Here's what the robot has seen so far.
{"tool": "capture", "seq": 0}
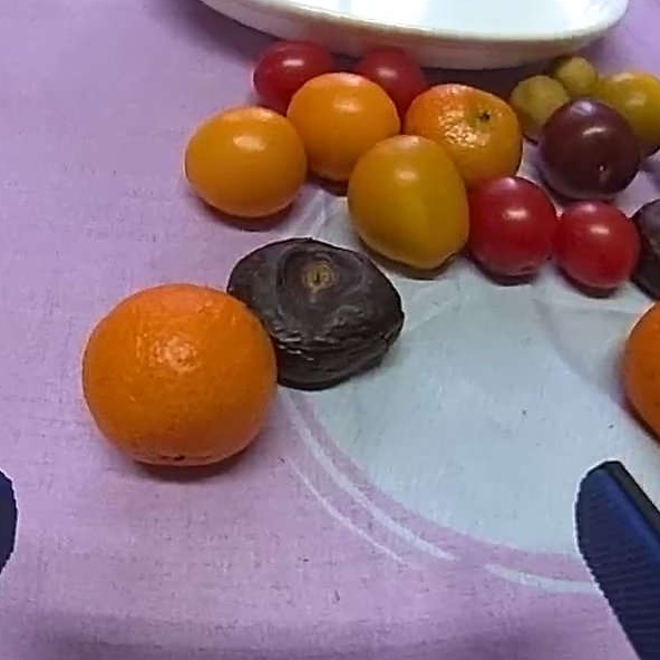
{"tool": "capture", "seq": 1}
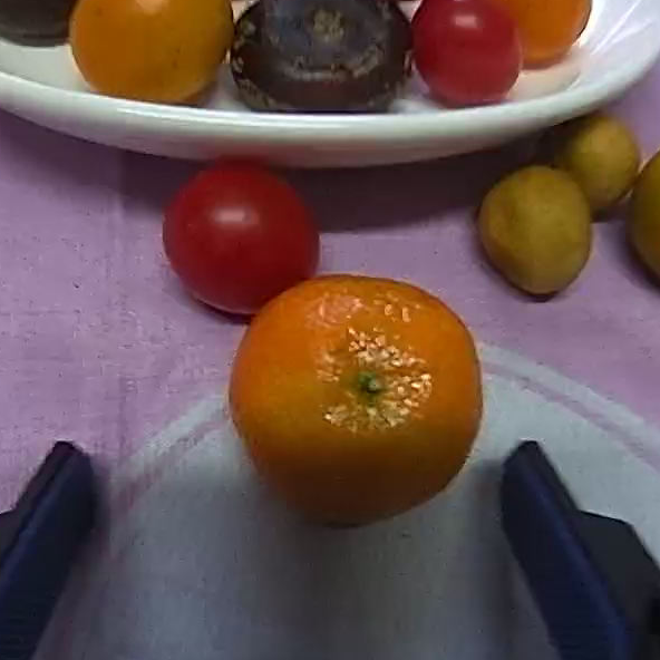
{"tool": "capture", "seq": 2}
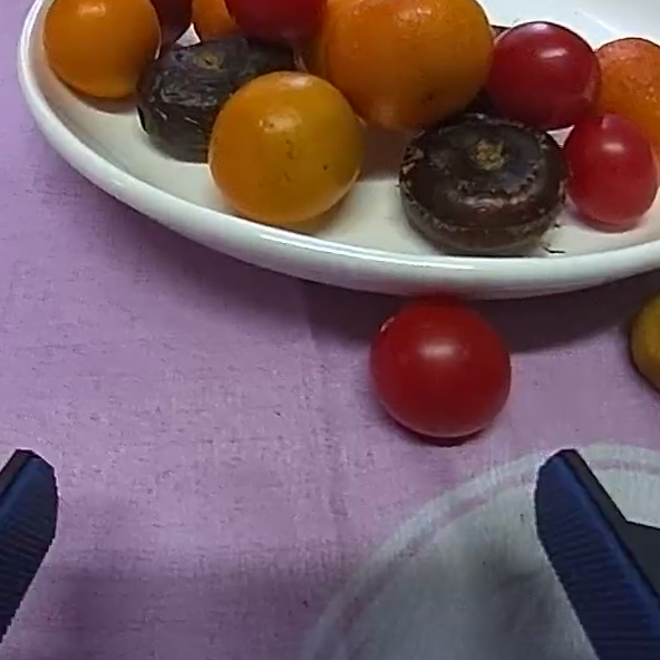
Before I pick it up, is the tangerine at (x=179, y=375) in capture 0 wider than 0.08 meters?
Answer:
No
